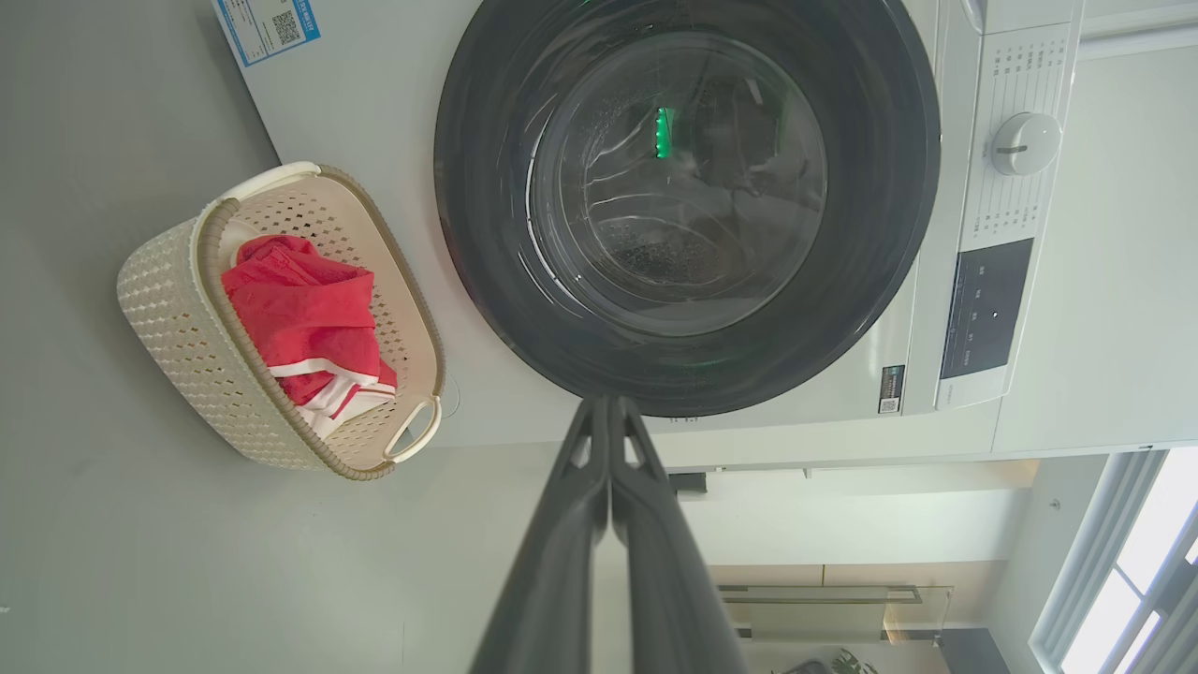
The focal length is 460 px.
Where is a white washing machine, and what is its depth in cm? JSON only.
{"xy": [974, 169], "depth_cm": 43.6}
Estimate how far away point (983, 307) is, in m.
0.504
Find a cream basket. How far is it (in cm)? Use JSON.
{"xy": [177, 317], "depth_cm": 34.8}
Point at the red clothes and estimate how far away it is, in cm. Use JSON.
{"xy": [305, 317], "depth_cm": 41.7}
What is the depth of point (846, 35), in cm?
36.4
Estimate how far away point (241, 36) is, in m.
0.444
